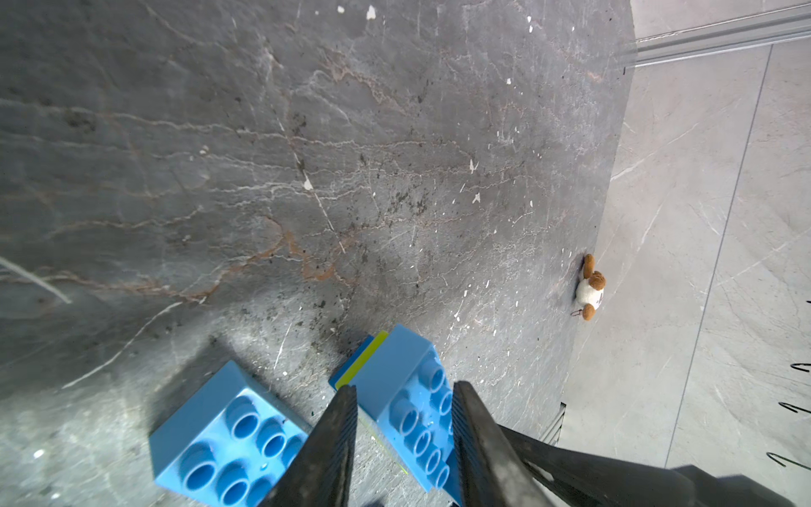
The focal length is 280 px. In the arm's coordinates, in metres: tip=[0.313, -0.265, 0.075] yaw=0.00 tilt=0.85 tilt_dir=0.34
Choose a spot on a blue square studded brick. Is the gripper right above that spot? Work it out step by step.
Blue square studded brick: at (226, 446)
Spot straight below the gripper: (313, 337)
Offset right in the picture ≈ -0.043 m
Offset up in the picture ≈ -0.013 m
Picture right, in the arm's axes = (cos(yaw), sin(yaw)) = (cos(0.00), sin(0.00)) = (1.000, 0.000)
Picture up, in the arm's axes = (-sin(yaw), cos(yaw)) = (0.000, 1.000)
Move = offset right * picture right + offset up * picture up = -0.043 * (1.000, 0.000) + (-0.013) * (0.000, 1.000) = (-0.043, -0.013) m
Target = tip + move = (0.313, -0.265) + (-0.043, -0.013) = (0.270, -0.278) m
Distance to move = sqrt((-0.043)^2 + (-0.013)^2) = 0.045 m
Lined up (within 0.02 m)? 0.045 >= 0.02, so no
